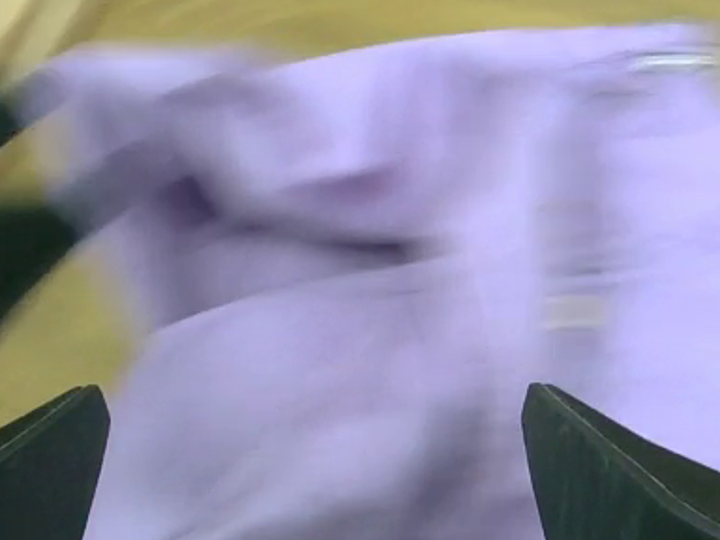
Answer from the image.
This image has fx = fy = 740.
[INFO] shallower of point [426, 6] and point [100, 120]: point [100, 120]
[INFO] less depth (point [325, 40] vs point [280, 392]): point [280, 392]
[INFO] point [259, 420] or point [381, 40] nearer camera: point [259, 420]
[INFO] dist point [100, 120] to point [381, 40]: 169 millimeters
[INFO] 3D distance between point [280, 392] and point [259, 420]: 15 millimeters
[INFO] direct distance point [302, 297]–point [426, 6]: 186 millimeters
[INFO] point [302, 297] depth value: 340 millimeters
